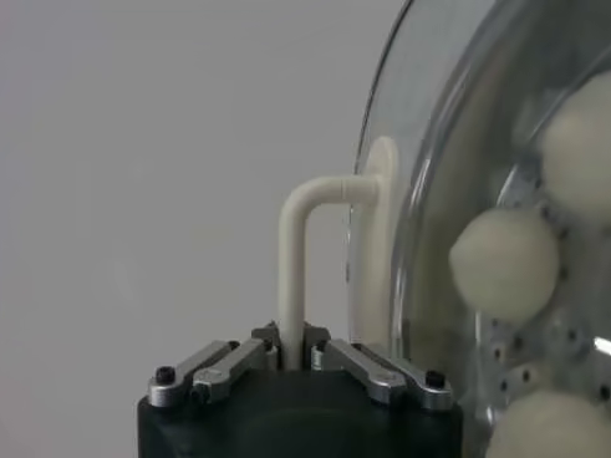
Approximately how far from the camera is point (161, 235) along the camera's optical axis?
0.491 metres

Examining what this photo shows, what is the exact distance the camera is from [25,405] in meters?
0.513

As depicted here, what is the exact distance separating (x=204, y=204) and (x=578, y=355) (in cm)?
38.3

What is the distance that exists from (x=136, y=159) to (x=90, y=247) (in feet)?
0.408

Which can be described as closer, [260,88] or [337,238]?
[260,88]

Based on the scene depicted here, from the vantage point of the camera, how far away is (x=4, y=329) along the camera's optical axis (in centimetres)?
49.8

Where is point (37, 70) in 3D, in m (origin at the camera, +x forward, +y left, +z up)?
(0.451, 0.312, 0.185)

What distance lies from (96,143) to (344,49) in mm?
307

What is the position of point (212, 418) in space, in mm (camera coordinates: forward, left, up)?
(132, 31, -62)

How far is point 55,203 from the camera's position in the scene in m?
0.477

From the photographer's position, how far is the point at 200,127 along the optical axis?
1.546 ft

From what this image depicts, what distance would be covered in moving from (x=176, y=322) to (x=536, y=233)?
1.340 ft

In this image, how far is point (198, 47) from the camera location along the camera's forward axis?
0.452m

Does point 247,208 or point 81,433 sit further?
point 81,433

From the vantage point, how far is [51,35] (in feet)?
1.460

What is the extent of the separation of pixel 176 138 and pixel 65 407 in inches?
15.18

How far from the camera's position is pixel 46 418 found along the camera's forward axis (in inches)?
20.38

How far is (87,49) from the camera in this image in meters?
0.450

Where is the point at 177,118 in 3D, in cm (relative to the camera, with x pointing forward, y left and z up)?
(46.9, 15.0, 12.9)

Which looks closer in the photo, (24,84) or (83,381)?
(24,84)

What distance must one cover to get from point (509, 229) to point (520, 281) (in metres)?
0.035
